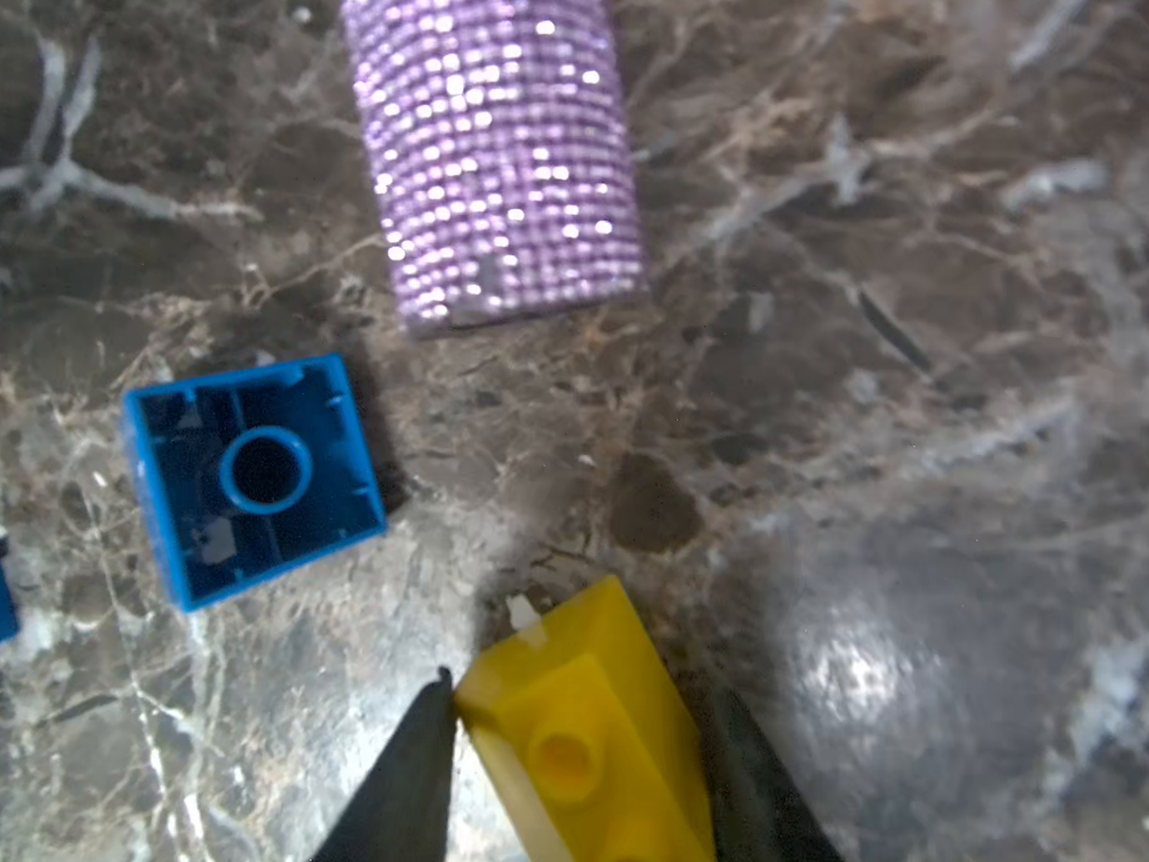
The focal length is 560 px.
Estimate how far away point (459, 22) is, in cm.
6.6
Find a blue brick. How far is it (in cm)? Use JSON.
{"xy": [251, 460], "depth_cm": 9.5}
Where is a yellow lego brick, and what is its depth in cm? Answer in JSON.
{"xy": [578, 719], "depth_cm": 8.2}
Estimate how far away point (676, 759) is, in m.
0.087
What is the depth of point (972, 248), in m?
0.092
